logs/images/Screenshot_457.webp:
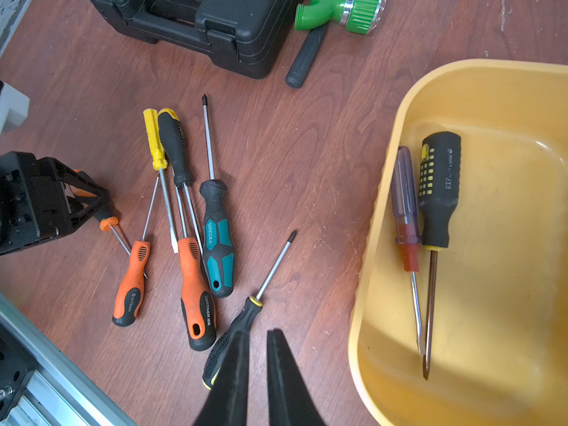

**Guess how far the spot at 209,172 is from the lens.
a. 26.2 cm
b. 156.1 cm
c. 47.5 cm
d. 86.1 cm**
a

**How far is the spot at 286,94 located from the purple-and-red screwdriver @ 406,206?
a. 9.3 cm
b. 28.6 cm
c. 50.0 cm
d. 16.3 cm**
d

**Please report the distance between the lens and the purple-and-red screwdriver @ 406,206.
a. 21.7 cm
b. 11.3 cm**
a

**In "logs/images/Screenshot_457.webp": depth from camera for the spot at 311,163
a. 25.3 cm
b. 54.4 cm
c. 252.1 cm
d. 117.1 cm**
a

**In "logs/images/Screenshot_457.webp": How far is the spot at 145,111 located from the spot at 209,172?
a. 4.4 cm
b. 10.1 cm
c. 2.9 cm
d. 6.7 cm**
b

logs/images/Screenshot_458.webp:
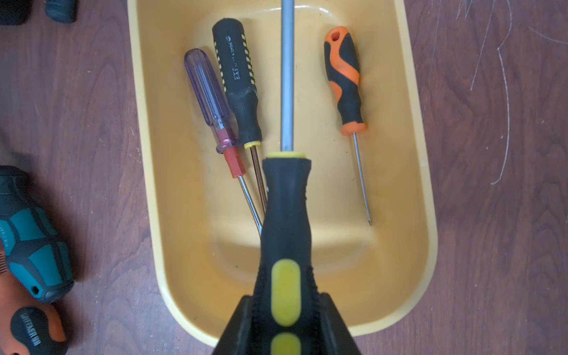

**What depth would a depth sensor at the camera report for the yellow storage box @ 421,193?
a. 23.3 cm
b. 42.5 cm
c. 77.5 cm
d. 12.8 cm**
d

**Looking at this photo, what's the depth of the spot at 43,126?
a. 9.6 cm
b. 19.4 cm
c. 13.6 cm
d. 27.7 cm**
b

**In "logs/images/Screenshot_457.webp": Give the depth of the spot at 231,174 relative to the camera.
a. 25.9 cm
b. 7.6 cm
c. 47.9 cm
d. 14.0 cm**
a

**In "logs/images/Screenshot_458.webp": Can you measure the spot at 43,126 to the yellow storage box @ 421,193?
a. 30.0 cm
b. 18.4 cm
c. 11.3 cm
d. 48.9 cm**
a

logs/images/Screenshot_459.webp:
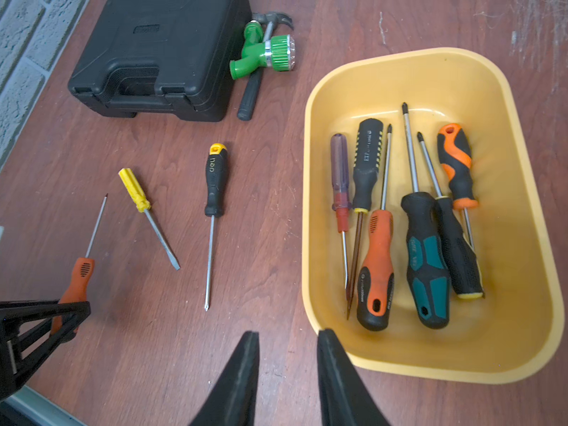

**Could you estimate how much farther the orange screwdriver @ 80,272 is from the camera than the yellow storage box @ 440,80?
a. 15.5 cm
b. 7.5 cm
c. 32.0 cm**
b

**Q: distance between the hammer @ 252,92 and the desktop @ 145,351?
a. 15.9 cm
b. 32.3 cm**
b

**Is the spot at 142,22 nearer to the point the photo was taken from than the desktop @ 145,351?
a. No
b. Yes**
a

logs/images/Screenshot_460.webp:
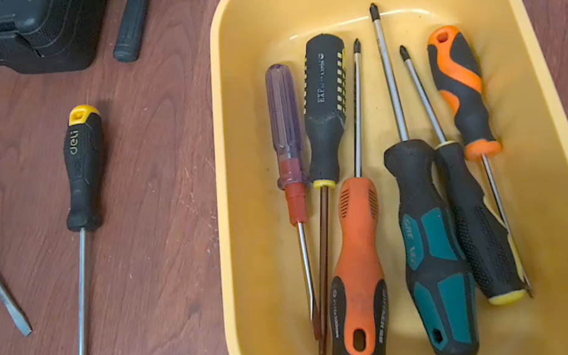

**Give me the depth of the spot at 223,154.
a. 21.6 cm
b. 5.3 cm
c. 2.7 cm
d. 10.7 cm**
a

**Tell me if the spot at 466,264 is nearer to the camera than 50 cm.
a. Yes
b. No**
a

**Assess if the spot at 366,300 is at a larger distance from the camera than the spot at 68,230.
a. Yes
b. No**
b

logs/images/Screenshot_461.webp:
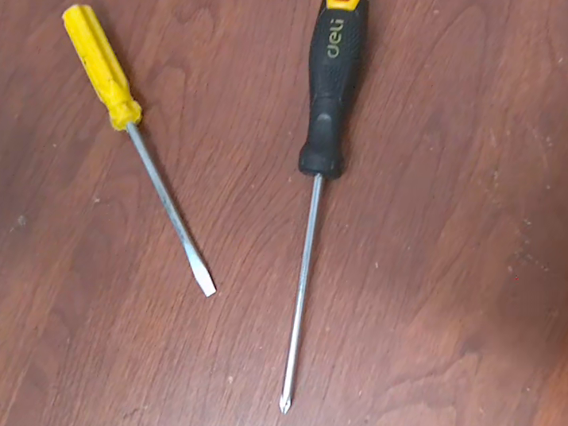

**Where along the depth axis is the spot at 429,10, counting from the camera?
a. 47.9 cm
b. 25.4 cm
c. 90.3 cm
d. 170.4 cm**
b

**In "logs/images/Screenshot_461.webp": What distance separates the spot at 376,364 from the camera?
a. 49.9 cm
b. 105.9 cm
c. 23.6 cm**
c

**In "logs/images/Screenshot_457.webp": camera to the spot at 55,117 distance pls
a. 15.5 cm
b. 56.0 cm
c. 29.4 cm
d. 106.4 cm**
c

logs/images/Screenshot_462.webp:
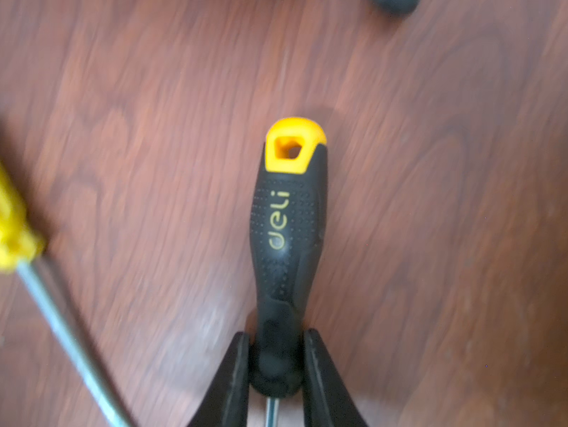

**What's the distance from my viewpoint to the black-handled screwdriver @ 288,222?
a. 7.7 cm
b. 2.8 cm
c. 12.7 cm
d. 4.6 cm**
a

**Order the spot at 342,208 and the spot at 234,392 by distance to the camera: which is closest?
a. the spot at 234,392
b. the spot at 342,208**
a

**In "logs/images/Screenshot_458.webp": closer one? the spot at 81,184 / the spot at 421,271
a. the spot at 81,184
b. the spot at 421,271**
b

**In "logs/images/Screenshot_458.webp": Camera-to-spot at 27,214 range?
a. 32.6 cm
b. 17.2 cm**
b

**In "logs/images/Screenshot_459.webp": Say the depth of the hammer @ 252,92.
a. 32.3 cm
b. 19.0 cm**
a

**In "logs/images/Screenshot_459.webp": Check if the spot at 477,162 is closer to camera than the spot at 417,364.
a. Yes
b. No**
b

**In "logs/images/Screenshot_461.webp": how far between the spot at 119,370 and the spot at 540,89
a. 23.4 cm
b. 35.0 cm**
a

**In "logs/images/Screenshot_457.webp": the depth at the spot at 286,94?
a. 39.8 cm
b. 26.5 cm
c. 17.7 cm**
b

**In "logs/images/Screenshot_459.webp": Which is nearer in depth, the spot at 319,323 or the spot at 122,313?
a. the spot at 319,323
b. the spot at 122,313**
a

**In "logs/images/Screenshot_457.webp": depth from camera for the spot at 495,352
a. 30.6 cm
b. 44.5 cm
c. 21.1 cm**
c

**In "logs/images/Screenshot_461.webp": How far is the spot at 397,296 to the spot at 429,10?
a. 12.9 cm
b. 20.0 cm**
a

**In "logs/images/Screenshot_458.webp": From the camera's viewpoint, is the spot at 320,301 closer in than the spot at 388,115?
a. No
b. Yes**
b

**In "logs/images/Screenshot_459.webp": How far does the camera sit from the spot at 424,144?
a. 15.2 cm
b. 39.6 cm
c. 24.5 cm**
c

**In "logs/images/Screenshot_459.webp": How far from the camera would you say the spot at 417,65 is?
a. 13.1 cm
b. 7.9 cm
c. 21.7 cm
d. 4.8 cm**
c

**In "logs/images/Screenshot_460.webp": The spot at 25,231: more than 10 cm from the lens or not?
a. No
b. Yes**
b

